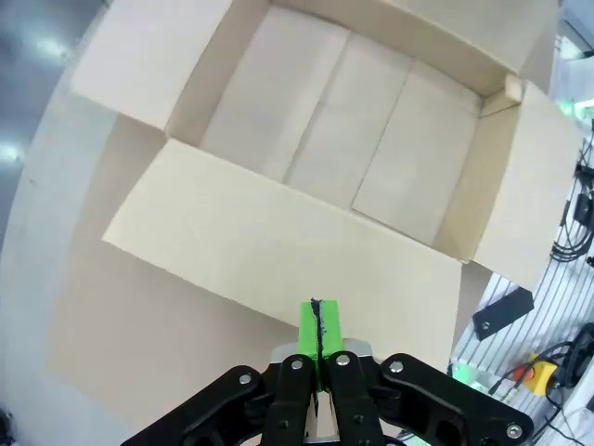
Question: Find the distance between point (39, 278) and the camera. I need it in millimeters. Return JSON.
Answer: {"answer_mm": 1327}

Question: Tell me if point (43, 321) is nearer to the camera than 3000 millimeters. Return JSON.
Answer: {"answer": true}

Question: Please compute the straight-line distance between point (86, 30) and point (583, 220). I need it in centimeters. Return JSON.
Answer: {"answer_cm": 211.9}

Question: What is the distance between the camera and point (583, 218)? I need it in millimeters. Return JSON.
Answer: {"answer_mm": 560}

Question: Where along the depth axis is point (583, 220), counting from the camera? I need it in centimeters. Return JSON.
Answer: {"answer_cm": 56.1}

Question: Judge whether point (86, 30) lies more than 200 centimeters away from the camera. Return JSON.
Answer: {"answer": false}

